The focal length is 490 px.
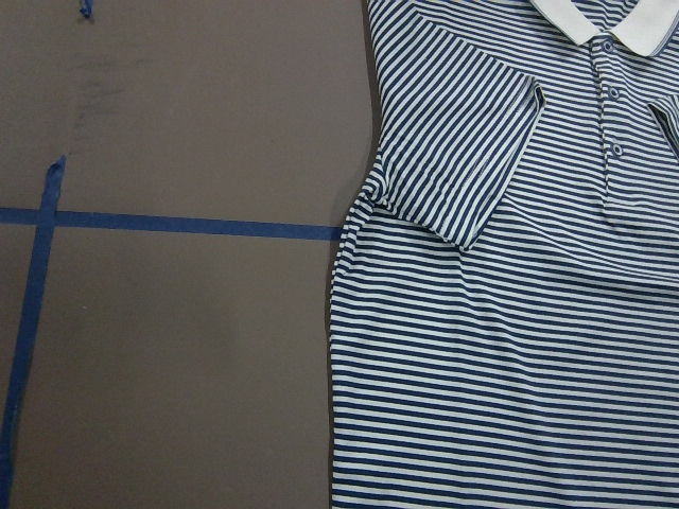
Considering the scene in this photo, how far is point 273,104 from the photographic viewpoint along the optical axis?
354mm

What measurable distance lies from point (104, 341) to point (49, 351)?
0.098 ft

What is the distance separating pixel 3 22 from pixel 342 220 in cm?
26.8

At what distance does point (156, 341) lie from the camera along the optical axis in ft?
0.97

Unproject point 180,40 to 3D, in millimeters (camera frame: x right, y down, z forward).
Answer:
(-114, -156, 355)

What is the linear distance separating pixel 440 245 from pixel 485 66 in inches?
6.36

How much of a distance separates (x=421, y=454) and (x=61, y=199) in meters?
0.27

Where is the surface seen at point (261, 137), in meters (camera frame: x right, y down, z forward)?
(-0.055, -0.084, 0.345)

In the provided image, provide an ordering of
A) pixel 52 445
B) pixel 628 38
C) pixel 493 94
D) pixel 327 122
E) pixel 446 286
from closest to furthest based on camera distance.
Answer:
pixel 52 445 → pixel 446 286 → pixel 327 122 → pixel 493 94 → pixel 628 38

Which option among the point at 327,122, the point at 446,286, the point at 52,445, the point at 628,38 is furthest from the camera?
the point at 628,38

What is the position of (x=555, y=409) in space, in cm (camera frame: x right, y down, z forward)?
(14.2, 10.1, 32.6)

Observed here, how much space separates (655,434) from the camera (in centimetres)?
33.2

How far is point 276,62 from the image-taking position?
36.4cm

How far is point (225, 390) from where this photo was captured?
294mm

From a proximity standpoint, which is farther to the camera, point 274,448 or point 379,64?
point 379,64

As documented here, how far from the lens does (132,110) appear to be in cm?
33.3

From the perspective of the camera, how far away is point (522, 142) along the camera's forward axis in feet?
1.23

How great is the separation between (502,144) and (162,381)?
0.943ft

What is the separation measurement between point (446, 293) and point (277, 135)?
0.16 m

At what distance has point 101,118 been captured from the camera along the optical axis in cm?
32.8

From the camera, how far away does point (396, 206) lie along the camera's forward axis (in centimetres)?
34.3

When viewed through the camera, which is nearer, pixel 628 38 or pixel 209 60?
pixel 209 60
